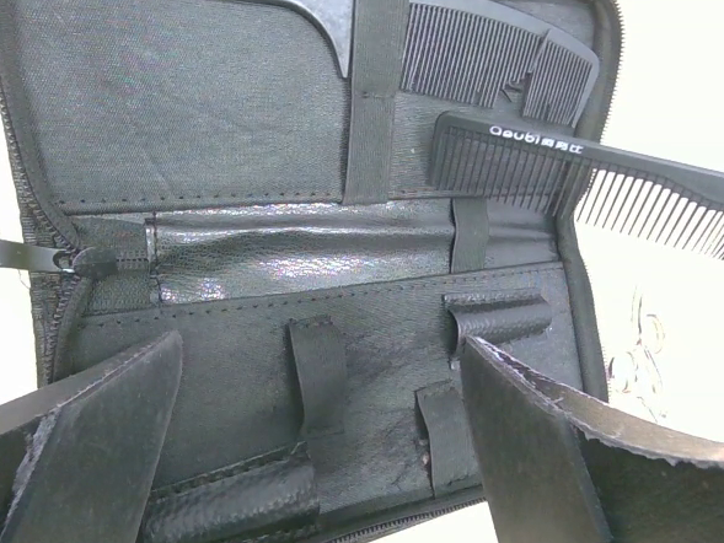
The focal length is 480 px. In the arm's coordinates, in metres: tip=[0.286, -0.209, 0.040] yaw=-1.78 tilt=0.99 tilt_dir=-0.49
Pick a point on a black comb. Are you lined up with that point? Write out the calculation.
Black comb: at (524, 176)
Going straight down, the gripper lands at: (299, 348)
Offset right in the image: about 0.104 m
Offset up in the image: about 0.073 m
Image right, in the arm's axes = (cos(yaw), sin(yaw)) = (cos(-1.78), sin(-1.78)) = (-0.208, -0.978)
Image up, in the arm's axes = (-sin(yaw), cos(yaw)) = (0.978, -0.208)
Move = offset right * image right + offset up * image up = 0.104 * (-0.208, -0.978) + 0.073 * (0.978, -0.208) = (0.050, -0.117) m
Target = tip + move = (0.286, -0.209) + (0.050, -0.117) = (0.336, -0.326) m
Length of the move = sqrt(0.050^2 + (-0.117)^2) = 0.127 m
Lined up (within 0.02 m)? 0.127 >= 0.02, so no
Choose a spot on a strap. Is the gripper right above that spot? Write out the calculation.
Strap: at (381, 7)
Going straight down, the gripper lands at: (299, 348)
Offset right in the image: about 0.028 m
Offset up in the image: about 0.125 m
Image right, in the arm's axes = (cos(yaw), sin(yaw)) = (cos(-1.78), sin(-1.78)) = (-0.208, -0.978)
Image up, in the arm's axes = (-sin(yaw), cos(yaw)) = (0.978, -0.208)
Move = offset right * image right + offset up * image up = 0.028 * (-0.208, -0.978) + 0.125 * (0.978, -0.208) = (0.116, -0.053) m
Target = tip + move = (0.286, -0.209) + (0.116, -0.053) = (0.402, -0.262) m
Length of the move = sqrt(0.116^2 + (-0.053)^2) = 0.128 m
Lined up (within 0.02 m)? 0.128 >= 0.02, so no
